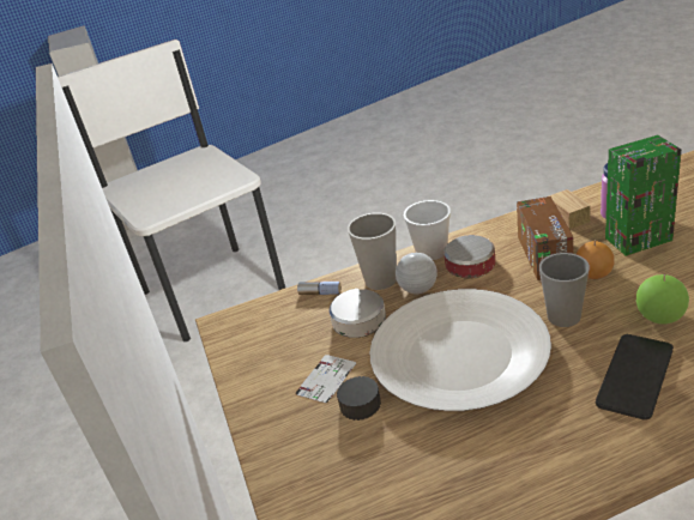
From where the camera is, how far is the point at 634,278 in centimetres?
115.3

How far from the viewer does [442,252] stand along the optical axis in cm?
128.2

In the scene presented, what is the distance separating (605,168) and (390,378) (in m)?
0.541

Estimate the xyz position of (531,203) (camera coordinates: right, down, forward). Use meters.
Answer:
(0.310, -0.096, 1.245)

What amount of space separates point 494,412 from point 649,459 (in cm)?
20.0

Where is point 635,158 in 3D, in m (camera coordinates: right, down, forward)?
(0.440, -0.155, 1.119)

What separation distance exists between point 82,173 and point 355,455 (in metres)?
0.478

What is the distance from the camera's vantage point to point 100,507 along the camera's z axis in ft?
6.827

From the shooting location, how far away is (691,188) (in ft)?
4.385

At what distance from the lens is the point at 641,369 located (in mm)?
981

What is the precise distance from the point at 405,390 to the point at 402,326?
137mm

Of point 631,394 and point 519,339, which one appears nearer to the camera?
point 631,394

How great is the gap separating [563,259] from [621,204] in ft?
0.550

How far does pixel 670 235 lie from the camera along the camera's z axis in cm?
120.7

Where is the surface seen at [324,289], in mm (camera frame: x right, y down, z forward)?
(-37, 48, 1242)

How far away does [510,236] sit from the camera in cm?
130.6

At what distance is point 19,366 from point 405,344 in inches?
77.70

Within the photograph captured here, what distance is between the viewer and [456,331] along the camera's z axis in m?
1.117

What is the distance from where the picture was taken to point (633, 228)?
1176 millimetres
